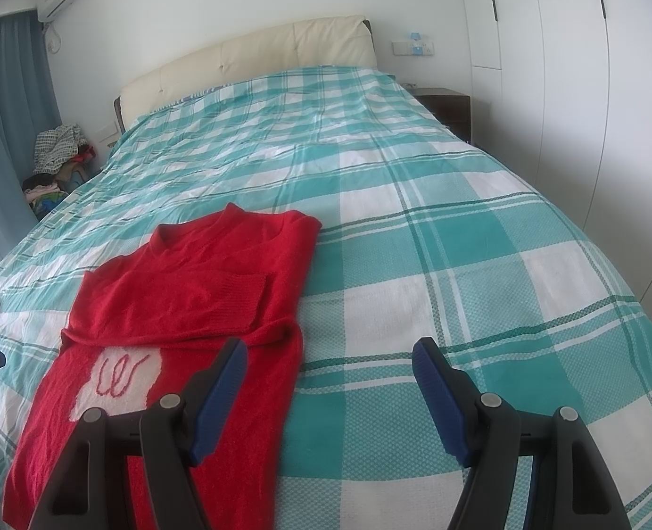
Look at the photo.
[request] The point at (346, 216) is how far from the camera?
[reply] 34.6 cm.
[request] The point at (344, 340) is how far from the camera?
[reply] 22.7 cm.
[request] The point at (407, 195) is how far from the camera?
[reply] 34.5 cm.
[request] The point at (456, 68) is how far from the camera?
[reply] 138.4 cm.
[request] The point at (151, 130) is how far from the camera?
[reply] 126.7 cm.
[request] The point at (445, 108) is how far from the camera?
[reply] 124.0 cm.
